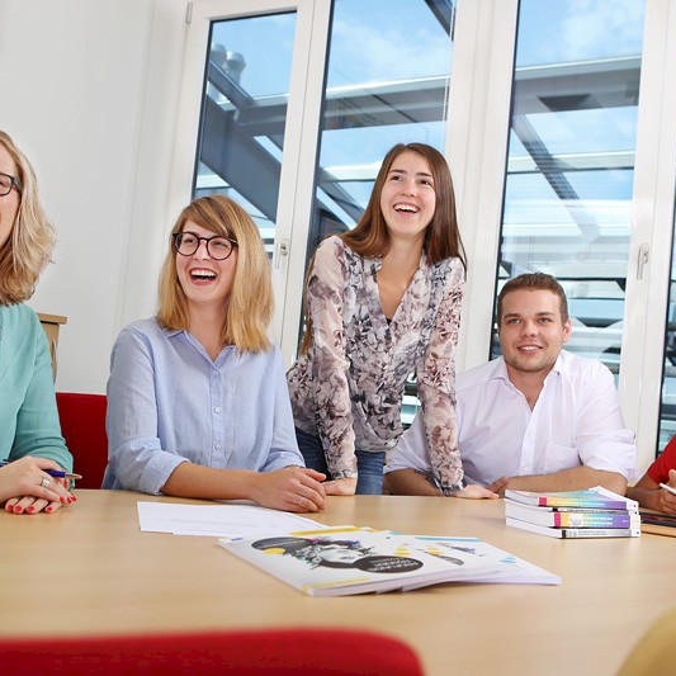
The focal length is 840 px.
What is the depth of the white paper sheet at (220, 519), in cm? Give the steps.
Endpoints: (137, 519), (325, 525)
Physical size ≈ 29.7 cm
Size in the image = √((325 − 137)² + (525 − 519)²) = 188 px
Distance = focal length × physical size / size in the image = 840 × 29.7 / 188 = 132.7 cm
